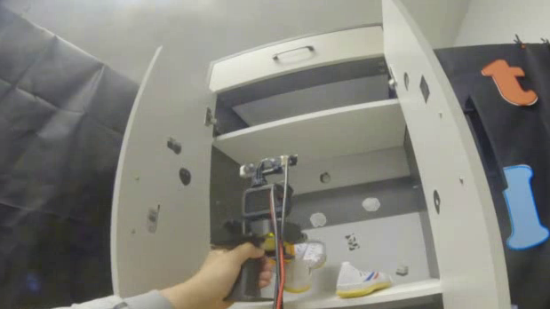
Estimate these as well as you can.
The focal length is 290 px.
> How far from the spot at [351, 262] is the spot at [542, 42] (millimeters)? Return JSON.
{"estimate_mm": 1467}
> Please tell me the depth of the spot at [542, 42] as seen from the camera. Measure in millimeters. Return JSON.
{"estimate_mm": 812}
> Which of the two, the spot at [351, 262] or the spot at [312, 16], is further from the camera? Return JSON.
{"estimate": "spot at [312, 16]"}
